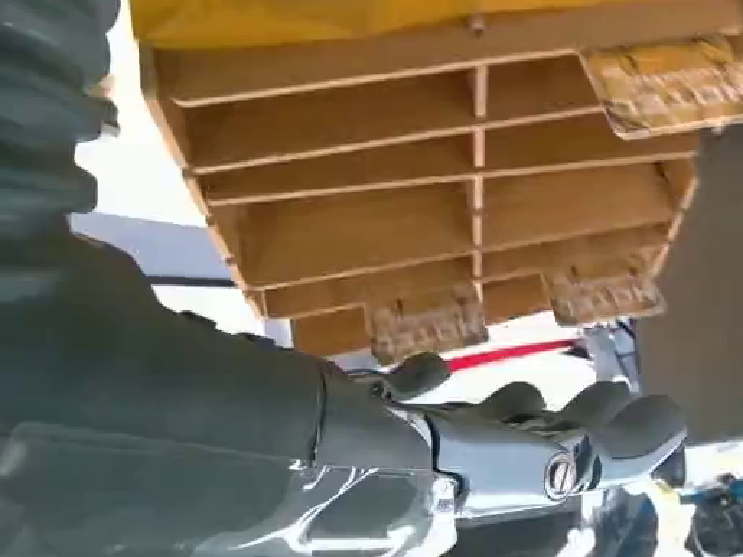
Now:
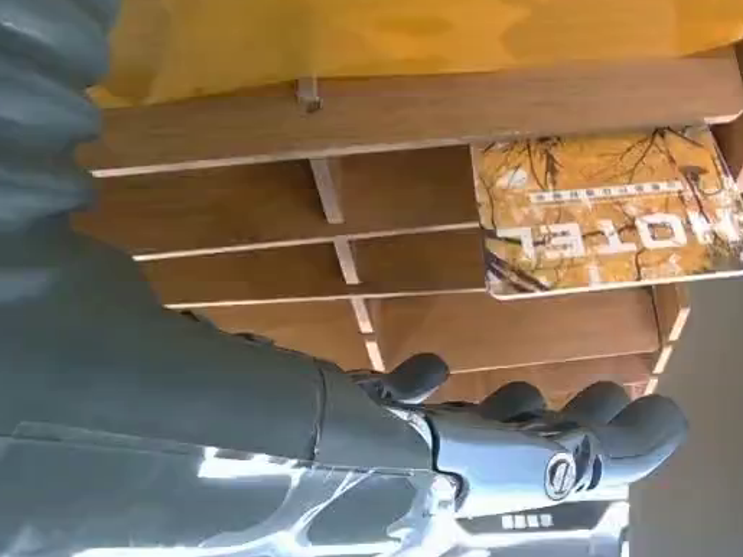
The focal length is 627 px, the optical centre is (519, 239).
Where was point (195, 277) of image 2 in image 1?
[366, 168]
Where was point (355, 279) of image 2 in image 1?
[481, 162]
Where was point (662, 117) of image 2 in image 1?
[695, 30]
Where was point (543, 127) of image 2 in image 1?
[622, 39]
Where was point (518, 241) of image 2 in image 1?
[626, 105]
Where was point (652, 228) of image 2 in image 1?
[702, 94]
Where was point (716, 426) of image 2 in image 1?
[703, 295]
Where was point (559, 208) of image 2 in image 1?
[644, 86]
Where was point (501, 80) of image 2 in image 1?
[593, 10]
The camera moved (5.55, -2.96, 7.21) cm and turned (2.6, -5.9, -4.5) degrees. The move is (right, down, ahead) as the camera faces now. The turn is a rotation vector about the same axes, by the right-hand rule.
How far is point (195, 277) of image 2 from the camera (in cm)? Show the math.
Match in image 1: (366, 168)
Lens distortion: small
Without the rotation = (366, 168) rotated by (-2.6, 5.9, 4.5) degrees = (438, 189)
Shift in x = 438 - 195 = 243 px
Pixels from centre = 438 - 519 = -81 px
Depth = (focal length * move right - pixels from centre * move ahead) / shift = (627 * 5.55 - (-81) * 7.21) / 243 = (3479.85 - (-584.01)) / 243 = 4063.86 / 243 = 16.7 cm
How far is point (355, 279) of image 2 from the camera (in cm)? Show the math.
Match in image 1: (481, 162)
Lens distortion: small
Without the rotation = (481, 162) rotated by (-2.6, 5.9, 4.5) degrees = (551, 191)
Shift in x = 551 - 355 = 196 px
Pixels from centre = 551 - 519 = 32 px
Depth = (focal length * move right - pixels from centre * move ahead) / shift = (627 * 5.55 - 32 * 7.21) / 196 = (3479.85 - 230.72) / 196 = 3249.13 / 196 = 16.6 cm
